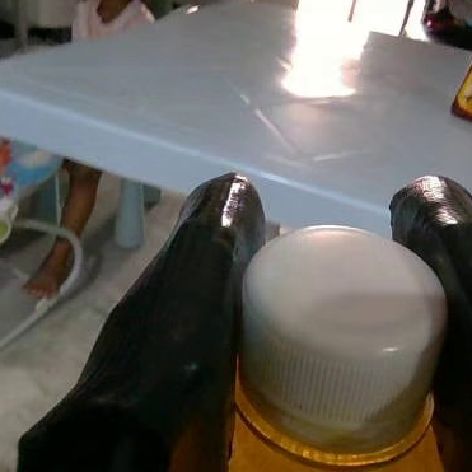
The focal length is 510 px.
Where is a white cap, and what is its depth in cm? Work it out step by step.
Location: (345, 311)
Edge pixels: (336, 451), (349, 228)
Size in the image = √((349 - 336)² + (451 - 228)²) = 223 px
Real size ≈ 3.0 cm
Depth = focal length × real size / size in the image = 510 × 3.0 / 223 = 6.9 cm
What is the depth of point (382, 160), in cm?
43.4
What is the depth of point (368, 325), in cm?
6.4
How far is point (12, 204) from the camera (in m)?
0.976
